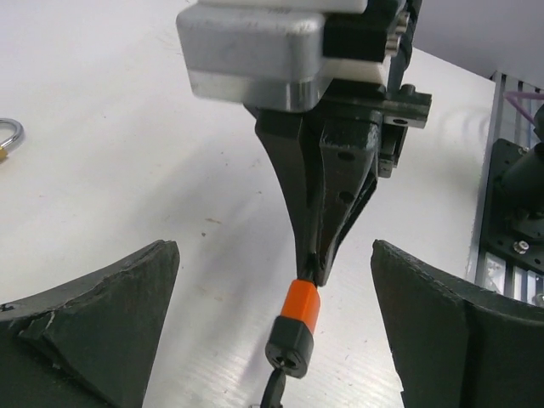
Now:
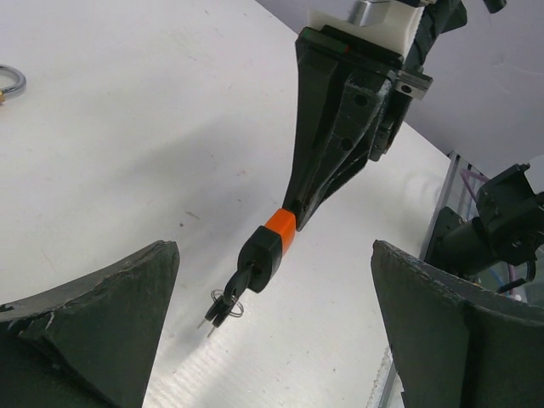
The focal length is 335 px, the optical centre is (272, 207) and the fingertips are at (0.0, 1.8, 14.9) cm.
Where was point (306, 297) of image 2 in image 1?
[353, 281]
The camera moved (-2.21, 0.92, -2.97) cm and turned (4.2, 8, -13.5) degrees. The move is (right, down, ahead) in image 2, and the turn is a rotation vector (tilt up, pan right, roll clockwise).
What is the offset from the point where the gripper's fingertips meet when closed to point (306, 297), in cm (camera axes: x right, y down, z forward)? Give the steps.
Same point in image 1: (353, 281)
Lens distortion: small
With the camera's turn undone = (353, 281) rotated by (-4.2, -8, 13.5) degrees = (284, 317)
Disparity in x = 284 - 306 = -22 px
Pixels from centre = 284 - 272 = 12 px
Depth = (focal length * move right - pixels from centre * move ahead) / disparity = (335 * (-2.21) - 12 * (-2.97)) / (-22) = (-740.35 - (-35.64)) / (-22) = -704.71 / (-22) = 32.0 cm
Right of the camera = (x - centre x) * depth / focal length = (306 - 272) * 32.0 / 335 = 3.2 cm
Down from the camera = (y - centre y) * depth / focal length = (297 - 207) * 32.0 / 335 = 8.6 cm
From the fingertips = (right, down, depth) - fingertips = (3.2, 8.6, 32.0) - (0.0, 1.8, 14.9) = (3.2, 6.8, 17.1) cm
Between the fingers? no
